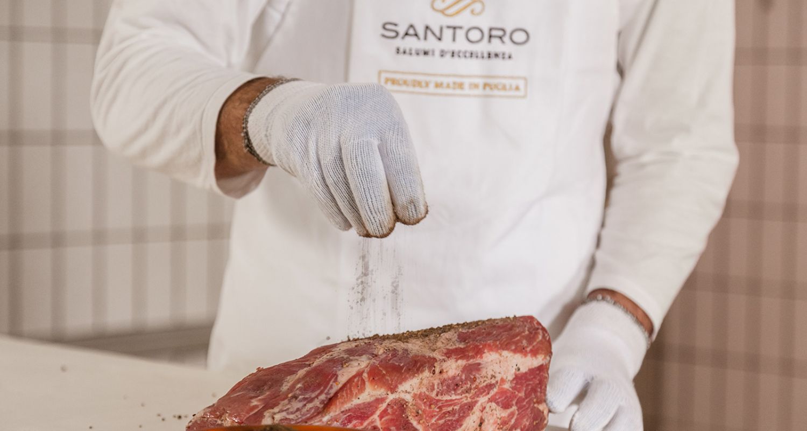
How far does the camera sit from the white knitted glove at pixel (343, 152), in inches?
About 36.5 inches
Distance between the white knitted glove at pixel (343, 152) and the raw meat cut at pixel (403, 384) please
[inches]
About 8.5 inches
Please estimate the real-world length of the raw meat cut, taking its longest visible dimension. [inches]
About 12.5 inches
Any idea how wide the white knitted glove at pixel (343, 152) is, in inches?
About 4.1 inches
